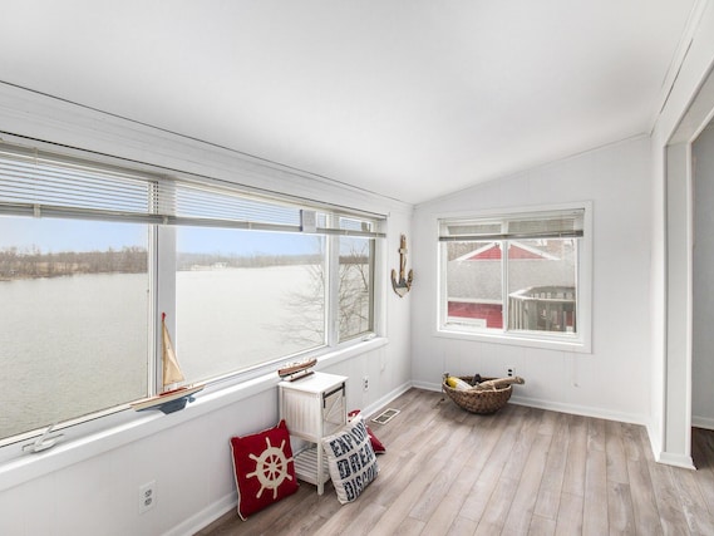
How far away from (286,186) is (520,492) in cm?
247

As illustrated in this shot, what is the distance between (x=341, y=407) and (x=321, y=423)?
270 millimetres

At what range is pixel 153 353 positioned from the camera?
2.08 metres

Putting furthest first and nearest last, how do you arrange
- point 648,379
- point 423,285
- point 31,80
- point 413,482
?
1. point 423,285
2. point 648,379
3. point 413,482
4. point 31,80

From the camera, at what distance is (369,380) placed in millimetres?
3878

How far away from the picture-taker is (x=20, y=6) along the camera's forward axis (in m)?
1.10

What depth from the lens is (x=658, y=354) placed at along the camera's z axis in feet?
10.6

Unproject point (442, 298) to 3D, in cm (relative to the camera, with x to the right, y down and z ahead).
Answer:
(96, 34, 474)

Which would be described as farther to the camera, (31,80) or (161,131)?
(161,131)

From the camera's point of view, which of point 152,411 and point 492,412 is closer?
point 152,411

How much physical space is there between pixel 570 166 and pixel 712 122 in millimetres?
1067

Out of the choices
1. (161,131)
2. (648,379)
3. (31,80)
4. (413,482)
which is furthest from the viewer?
(648,379)

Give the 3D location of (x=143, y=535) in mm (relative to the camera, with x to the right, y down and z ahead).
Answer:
(-1008, 1260, 1910)

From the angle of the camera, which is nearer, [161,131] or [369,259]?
[161,131]

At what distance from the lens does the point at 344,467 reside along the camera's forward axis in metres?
2.51

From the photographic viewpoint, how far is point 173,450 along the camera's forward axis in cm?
204

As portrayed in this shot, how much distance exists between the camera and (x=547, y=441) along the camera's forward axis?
3394 mm

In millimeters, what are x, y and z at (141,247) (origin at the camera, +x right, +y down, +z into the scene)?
(-1081, -101, 2024)

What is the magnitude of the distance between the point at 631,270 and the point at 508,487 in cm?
230

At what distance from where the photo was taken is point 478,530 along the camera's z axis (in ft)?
7.42

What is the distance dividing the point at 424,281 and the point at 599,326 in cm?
172

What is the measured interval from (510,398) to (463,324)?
0.89 m

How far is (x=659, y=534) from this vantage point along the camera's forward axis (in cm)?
227
